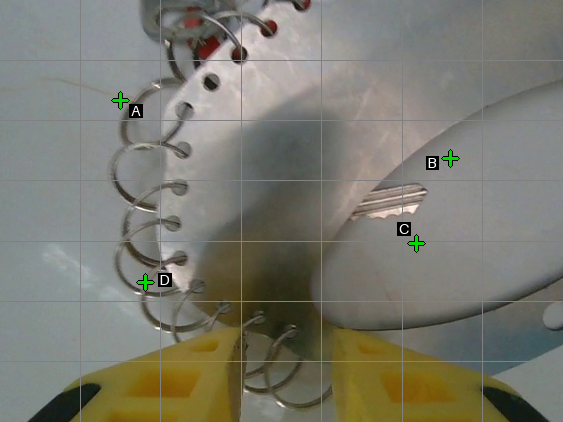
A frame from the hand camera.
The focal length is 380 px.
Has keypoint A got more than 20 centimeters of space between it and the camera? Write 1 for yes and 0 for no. 0
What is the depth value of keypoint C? Maybe 10.6 centimeters.
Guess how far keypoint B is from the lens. I'd estimate 10.4 centimeters.
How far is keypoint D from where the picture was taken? It's roughly 10.4 centimeters from the lens.
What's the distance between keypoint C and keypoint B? Roughly 2.6 centimeters in a straight line.
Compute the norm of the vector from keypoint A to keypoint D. Close to 5.3 centimeters.
